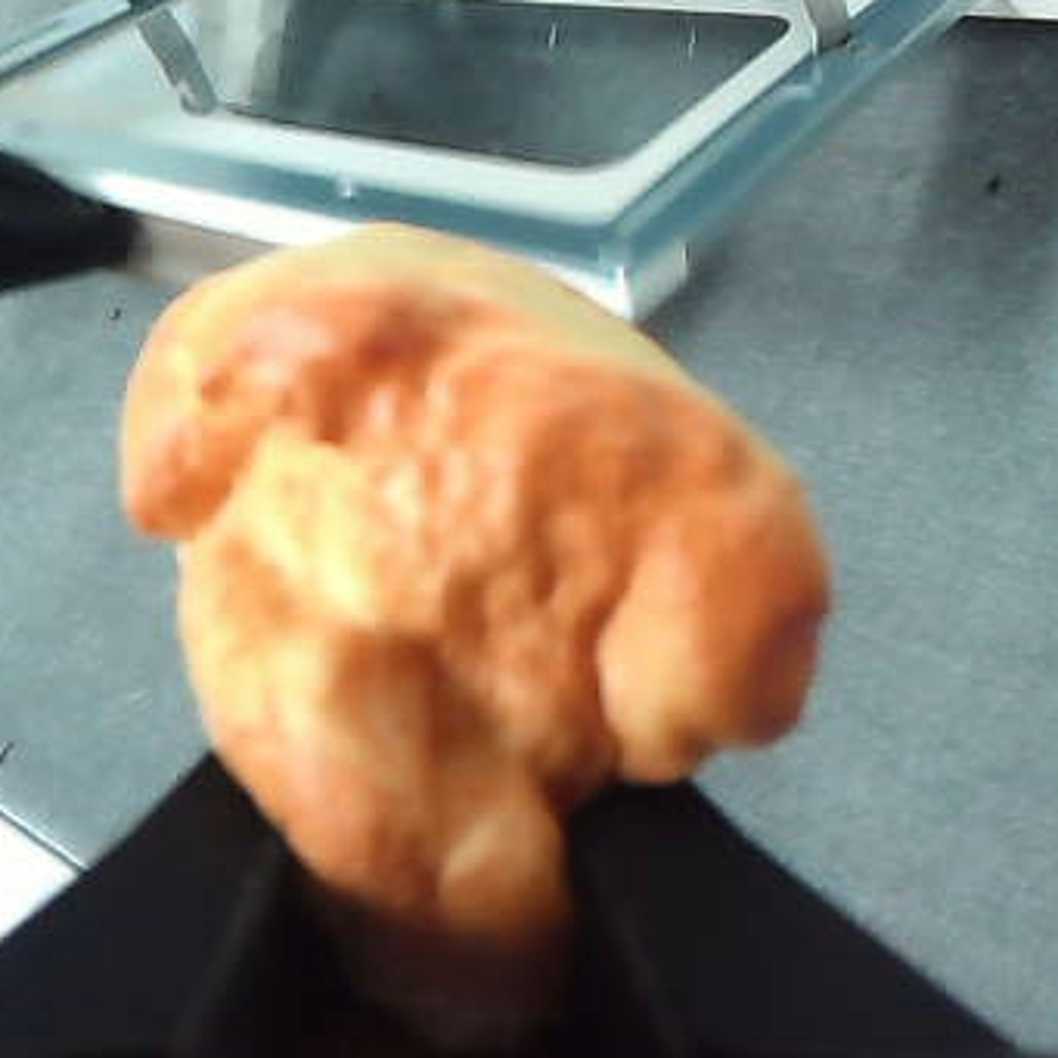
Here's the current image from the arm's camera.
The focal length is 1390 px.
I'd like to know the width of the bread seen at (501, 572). Roughly 4.3 centimeters
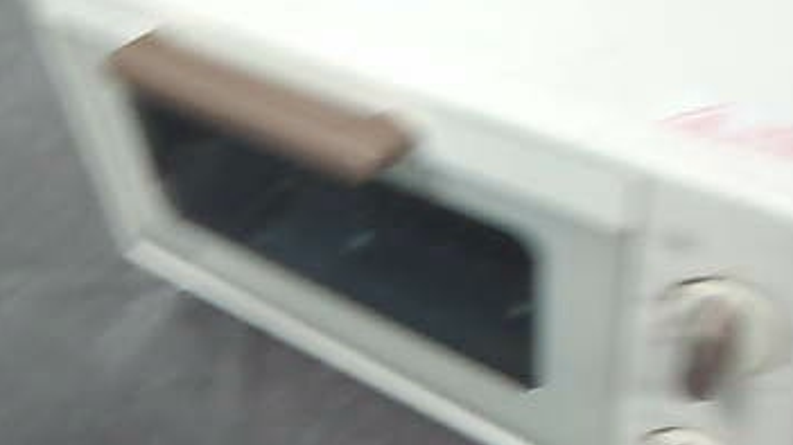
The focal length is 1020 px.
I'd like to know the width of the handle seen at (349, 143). Roughly 2.5 centimeters
